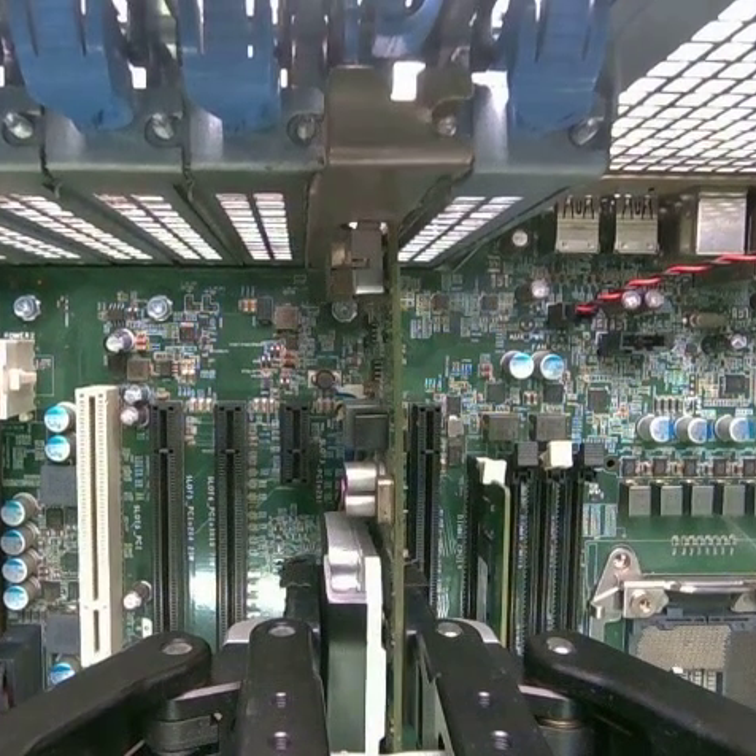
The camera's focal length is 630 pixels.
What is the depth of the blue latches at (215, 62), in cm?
8.0
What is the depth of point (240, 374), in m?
0.201
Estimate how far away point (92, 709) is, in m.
0.084
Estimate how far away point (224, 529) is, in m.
0.203
